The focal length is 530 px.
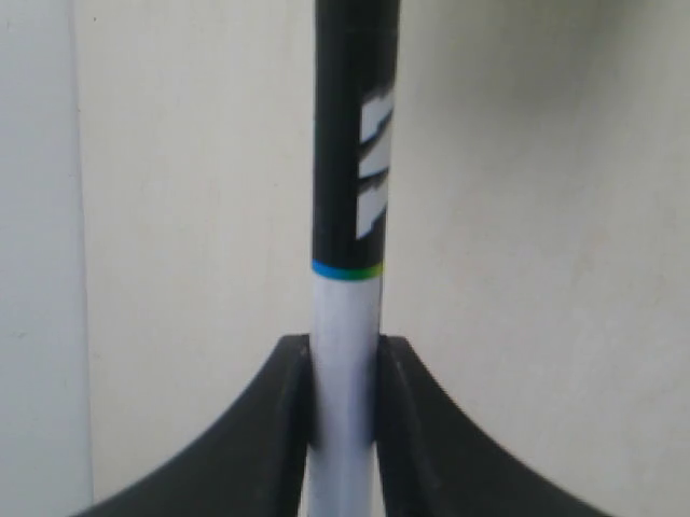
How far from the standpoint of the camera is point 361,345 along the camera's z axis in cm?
9.5

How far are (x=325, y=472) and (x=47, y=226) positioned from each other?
1.071 feet

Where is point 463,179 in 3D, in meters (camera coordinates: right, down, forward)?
(0.036, -0.017, 0.161)

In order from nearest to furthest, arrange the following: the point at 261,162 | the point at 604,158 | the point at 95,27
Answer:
the point at 604,158
the point at 261,162
the point at 95,27

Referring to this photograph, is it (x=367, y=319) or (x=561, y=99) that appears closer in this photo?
(x=367, y=319)

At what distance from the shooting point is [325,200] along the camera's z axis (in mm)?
88

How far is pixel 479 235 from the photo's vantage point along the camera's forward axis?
6.33 inches

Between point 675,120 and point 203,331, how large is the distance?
234 millimetres

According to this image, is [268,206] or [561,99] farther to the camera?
[268,206]

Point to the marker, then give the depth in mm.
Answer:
(347, 163), 84 mm

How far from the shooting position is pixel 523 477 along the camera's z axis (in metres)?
0.068

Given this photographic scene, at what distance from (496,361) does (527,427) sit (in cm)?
2.1

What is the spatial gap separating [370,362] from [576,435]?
8.7 centimetres

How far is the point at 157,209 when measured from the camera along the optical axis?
0.294 m

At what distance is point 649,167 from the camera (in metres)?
0.127

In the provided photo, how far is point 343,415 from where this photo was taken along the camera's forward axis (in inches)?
3.92

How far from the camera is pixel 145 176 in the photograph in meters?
0.296

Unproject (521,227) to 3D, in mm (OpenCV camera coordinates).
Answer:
(51, -2, 151)
